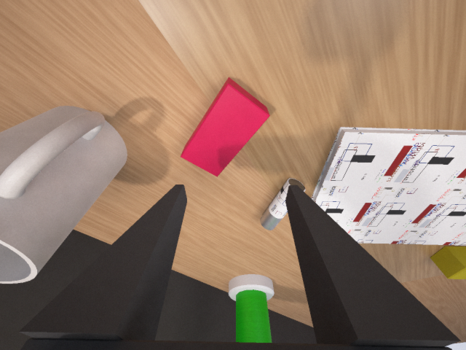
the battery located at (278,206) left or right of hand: right
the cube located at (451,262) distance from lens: 0.277 m
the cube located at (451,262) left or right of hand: right
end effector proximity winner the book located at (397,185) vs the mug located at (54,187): the mug
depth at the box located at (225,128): 0.148 m
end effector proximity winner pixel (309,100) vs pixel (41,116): pixel (309,100)
